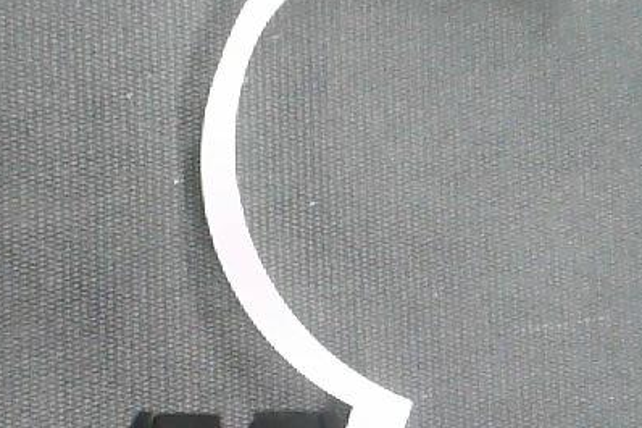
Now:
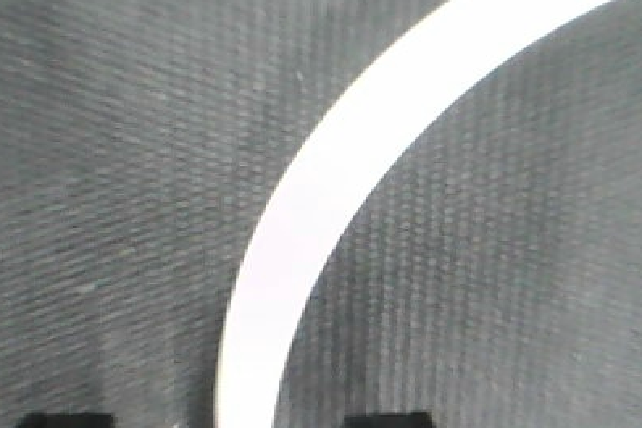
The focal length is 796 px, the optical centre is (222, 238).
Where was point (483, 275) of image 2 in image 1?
[346, 64]
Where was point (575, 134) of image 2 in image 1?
out of view
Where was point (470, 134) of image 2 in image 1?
out of view
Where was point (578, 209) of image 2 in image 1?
[390, 30]
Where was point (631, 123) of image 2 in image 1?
out of view
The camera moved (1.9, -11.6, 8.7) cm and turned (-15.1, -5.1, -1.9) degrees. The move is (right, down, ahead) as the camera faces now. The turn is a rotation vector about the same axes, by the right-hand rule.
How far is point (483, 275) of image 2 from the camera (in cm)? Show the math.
Same point in image 1: (346, 64)
Lens distortion: small
With the camera's turn undone = (346, 64) rotated by (15.1, 5.1, 1.9) degrees = (447, -175)
Shift in y = -175 − 275 = -450 px
Pixels from centre = -175 − 238 = -413 px
Depth = (focal length × move down − pixels from centre × move ahead) ÷ shift = (796 × (-11.6) − (-413) × 8.7) ÷ (-450) = (-9233.6 − (-3593.1)) ÷ (-450) = -5640.5 ÷ (-450) = 12.5 cm
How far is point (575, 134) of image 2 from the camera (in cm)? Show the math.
Same point in image 1: out of view, so can't triangulate
Depth by eye ≈ 12.2 cm
